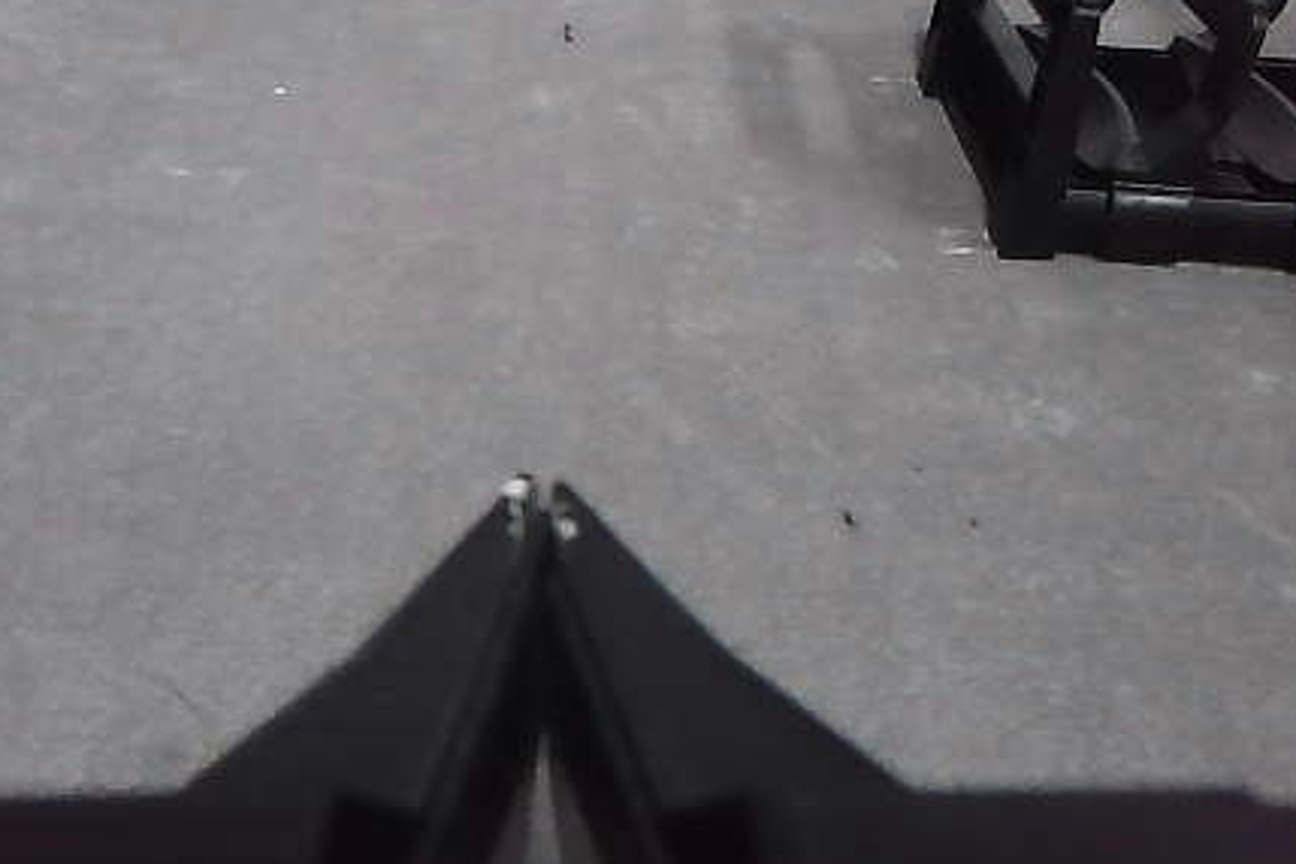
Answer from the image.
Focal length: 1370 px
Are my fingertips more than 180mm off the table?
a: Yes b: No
b
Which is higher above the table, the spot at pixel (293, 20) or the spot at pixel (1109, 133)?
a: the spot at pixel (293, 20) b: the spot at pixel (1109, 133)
b
